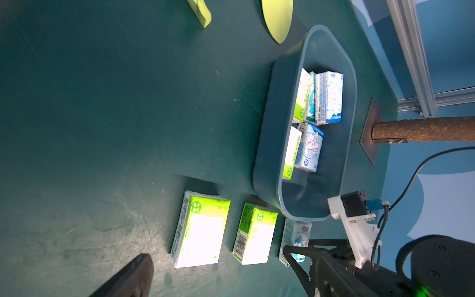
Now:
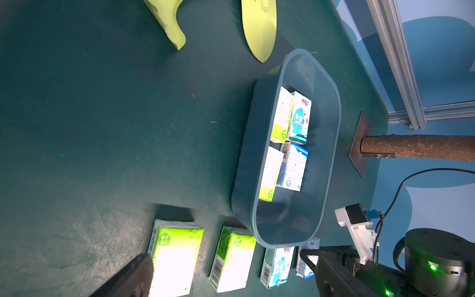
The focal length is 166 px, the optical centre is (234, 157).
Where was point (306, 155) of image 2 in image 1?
[322, 136]
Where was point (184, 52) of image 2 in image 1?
[209, 30]
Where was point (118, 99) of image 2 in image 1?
[151, 73]
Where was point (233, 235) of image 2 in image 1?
[256, 210]
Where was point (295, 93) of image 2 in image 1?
[312, 73]
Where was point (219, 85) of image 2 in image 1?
[240, 64]
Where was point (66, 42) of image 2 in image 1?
[107, 16]
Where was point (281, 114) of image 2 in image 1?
[300, 93]
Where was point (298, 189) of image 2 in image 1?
[315, 170]
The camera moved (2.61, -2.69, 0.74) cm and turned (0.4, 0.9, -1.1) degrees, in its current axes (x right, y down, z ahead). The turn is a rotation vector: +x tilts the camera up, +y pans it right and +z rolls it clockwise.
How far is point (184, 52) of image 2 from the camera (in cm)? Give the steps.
Same point in image 1: (209, 30)
Lens distortion: small, but non-square pixels can throw off triangulation
Depth by eye ≈ 18.4 cm
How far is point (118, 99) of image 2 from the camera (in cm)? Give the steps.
Same point in image 1: (151, 73)
Lens distortion: small, but non-square pixels can throw off triangulation
Depth by eye ≈ 15.4 cm
